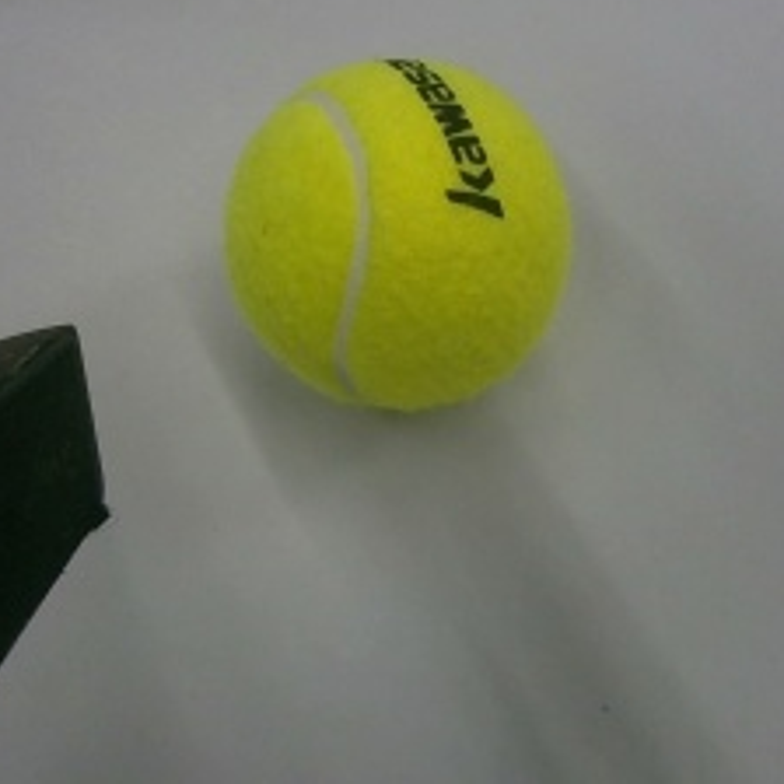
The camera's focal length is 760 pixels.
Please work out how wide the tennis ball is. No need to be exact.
Roughly 6 cm
